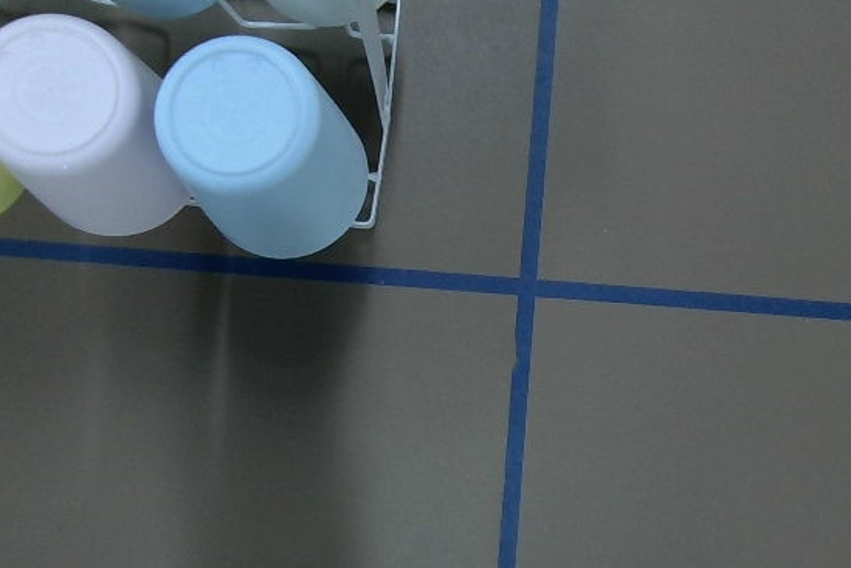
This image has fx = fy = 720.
I'm wondering whether the cup at (254, 137) is less wide than 100 mm.
(A) No (B) Yes
B
From the image, estimate how long the cup at (254, 137) really is.
(A) 194 mm (B) 134 mm (C) 93 mm
C
Give the depth of the cup at (254, 137) relative to the camera.
(A) 505 mm (B) 55 mm (C) 115 mm (D) 241 mm
D
